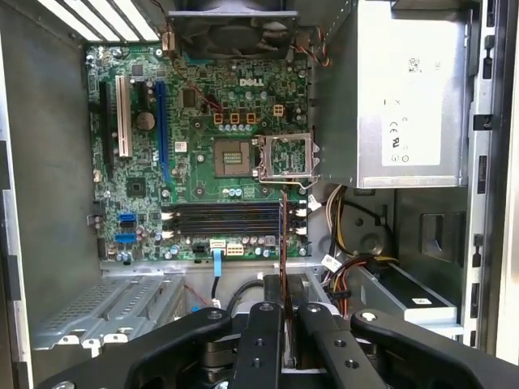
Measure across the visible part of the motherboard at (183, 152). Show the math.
Real size ≈ 24.8 cm
Edges: (92, 154), (314, 151)
Apparent size = √((314 - 92)² + (154 - 151)²) = 222 px
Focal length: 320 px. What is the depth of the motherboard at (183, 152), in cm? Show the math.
Distance = focal length · real size / apparent size = 320 · 24.8 / 222 = 35.7 cm
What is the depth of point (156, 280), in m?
0.366
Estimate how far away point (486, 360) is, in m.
0.081
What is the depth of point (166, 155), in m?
0.360
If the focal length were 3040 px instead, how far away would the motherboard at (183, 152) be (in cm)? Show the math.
Distance = focal length · real size / apparent size = 3040 · 24.8 / 222 = 339.6 cm
